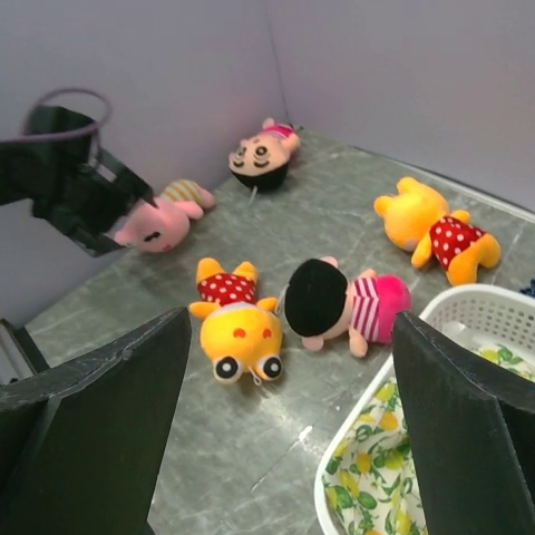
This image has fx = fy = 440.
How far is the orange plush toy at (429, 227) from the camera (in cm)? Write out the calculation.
True span ~ 17.2 cm
Endpoints: (396, 196), (477, 273)
Apparent span = sqrt((477 - 396)**2 + (273 - 196)**2) = 112 px
Distance from the camera = focal length * true span / apparent span = 440 * 17.2 / 112 = 67.6 cm
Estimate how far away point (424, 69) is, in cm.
71.2
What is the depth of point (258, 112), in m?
0.962
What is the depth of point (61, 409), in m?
0.073
